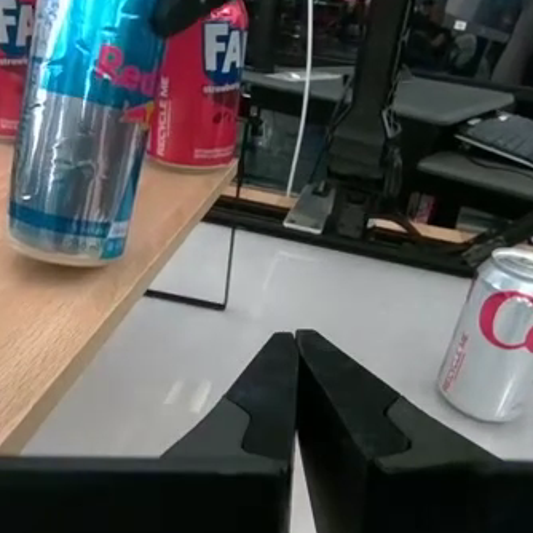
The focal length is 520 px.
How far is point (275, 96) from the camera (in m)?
1.00
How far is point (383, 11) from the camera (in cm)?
53.3
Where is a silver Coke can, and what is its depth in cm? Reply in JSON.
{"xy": [511, 323], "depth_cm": 35.2}
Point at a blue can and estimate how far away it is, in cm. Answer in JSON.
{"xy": [96, 47], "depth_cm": 18.8}
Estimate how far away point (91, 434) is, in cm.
33.7
